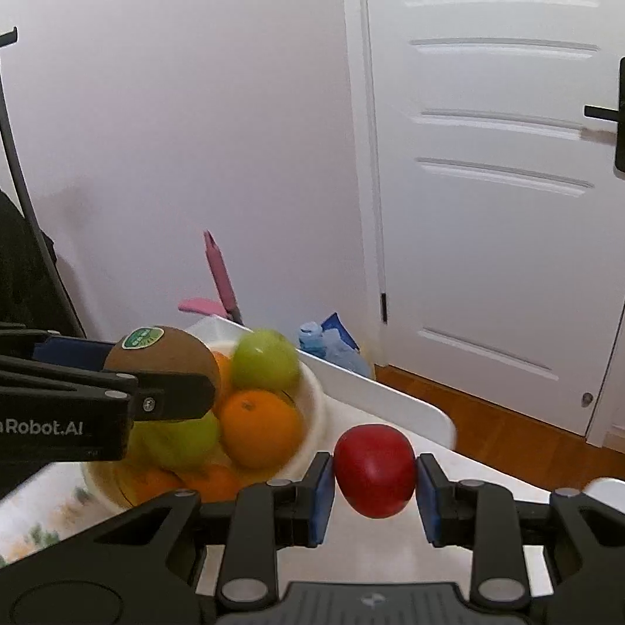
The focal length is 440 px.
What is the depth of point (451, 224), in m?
1.14
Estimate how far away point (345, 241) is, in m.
1.27
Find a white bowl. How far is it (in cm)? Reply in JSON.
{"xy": [311, 400], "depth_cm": 31.8}
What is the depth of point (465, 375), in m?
1.40
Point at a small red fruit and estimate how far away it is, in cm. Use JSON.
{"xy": [373, 458], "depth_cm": 12.7}
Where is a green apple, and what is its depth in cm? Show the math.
Location: (266, 361)
Opposite edges: (232, 356), (299, 363)
Apparent size = sqrt((299 - 232)^2 + (363 - 356)^2) = 67 px
Physical size: about 5.0 cm
Depth = focal length * physical size / apparent size = 440 * 5.0 / 67 = 32.8 cm
